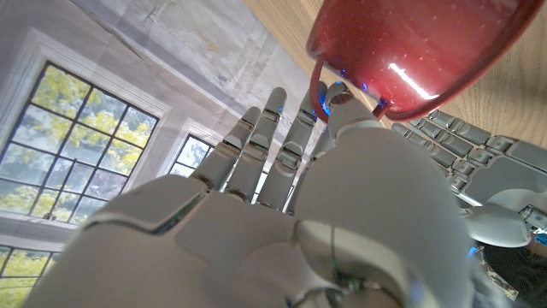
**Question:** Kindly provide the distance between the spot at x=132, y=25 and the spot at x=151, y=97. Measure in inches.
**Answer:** 4.3 inches

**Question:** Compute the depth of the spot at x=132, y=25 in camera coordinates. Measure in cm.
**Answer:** 32.2 centimetres

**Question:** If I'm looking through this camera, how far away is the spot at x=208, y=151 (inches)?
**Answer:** 18.1 inches

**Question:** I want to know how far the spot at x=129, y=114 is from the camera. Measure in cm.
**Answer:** 35.6 centimetres

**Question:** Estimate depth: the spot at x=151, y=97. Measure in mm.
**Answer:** 367 millimetres

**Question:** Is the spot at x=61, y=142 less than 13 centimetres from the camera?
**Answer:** nope

